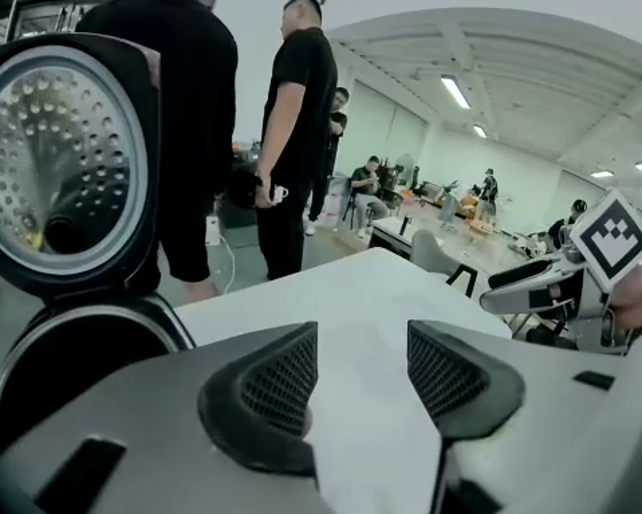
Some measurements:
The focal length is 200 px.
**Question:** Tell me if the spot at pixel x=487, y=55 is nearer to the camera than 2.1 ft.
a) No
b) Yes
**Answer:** a

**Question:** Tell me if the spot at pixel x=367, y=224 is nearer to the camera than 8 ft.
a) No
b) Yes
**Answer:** a

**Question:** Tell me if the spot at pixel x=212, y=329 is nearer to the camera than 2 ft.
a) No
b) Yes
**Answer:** b

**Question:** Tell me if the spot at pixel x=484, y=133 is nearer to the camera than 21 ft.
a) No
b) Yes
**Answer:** b

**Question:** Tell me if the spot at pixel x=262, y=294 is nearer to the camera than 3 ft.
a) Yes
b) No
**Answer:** a

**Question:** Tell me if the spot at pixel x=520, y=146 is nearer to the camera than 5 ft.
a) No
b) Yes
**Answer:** a

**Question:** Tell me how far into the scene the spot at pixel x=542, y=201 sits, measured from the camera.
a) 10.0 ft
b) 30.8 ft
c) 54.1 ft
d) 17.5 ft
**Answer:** a

